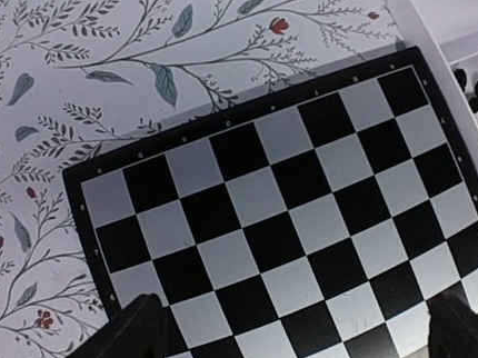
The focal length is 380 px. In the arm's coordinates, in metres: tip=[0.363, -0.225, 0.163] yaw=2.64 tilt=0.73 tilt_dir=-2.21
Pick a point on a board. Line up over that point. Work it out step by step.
Board: at (295, 222)
Going straight down, the gripper lands at: (270, 268)
Error right in the image ≈ 0.016 m
Error up in the image ≈ 0.029 m
Image right, in the arm's axes = (cos(yaw), sin(yaw)) = (cos(2.64), sin(2.64)) = (-0.877, 0.481)
Image up, in the arm's axes = (-sin(yaw), cos(yaw)) = (-0.481, -0.877)
Move = error right × image right + error up × image up = 0.016 × (-0.877, 0.481) + 0.029 × (-0.481, -0.877) = (-0.028, -0.018) m
Target = tip + move = (0.363, -0.225) + (-0.028, -0.018) = (0.335, -0.243) m
Length of the move = √((-0.028)² + (-0.018)²) = 0.033 m
Already lined up (within 0.02 m)? 0.033 ≥ 0.02, so no
